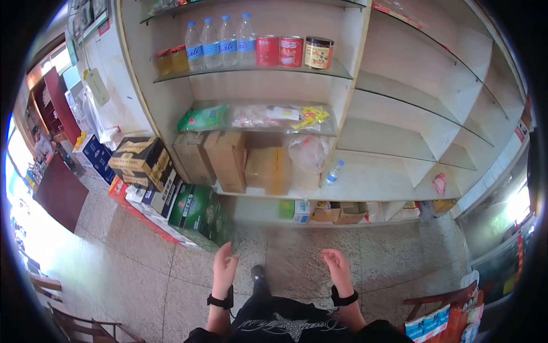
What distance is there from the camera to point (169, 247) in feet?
4.184

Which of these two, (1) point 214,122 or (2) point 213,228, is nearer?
(1) point 214,122

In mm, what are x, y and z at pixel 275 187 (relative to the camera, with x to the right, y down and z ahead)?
(6, 92, 996)

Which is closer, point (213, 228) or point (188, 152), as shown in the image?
point (188, 152)

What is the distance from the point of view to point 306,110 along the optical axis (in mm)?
779

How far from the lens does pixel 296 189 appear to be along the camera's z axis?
982mm

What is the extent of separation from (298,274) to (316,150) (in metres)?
0.989

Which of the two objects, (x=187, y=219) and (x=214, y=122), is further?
(x=187, y=219)

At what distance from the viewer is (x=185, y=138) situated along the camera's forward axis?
796 millimetres

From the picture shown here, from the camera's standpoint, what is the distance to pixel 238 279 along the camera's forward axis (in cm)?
119.5

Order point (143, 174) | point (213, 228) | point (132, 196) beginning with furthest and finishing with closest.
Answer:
point (213, 228) > point (132, 196) > point (143, 174)

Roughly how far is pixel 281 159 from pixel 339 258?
0.644 m

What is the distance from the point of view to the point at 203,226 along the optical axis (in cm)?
82.3

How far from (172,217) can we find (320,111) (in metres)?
0.924

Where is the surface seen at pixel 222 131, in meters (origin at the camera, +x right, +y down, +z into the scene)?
(-0.229, -0.179, 0.738)

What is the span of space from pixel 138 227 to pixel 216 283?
167.5cm

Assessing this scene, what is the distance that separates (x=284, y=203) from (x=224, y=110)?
2.686 feet

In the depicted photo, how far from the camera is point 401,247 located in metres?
1.268

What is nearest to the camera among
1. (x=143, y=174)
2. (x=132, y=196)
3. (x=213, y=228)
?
(x=143, y=174)

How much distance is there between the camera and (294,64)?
53.3 centimetres

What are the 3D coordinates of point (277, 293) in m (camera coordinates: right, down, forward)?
(0.029, 0.929, 1.105)

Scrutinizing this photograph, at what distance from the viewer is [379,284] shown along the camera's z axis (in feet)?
3.570

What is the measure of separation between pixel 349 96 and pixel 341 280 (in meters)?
0.626
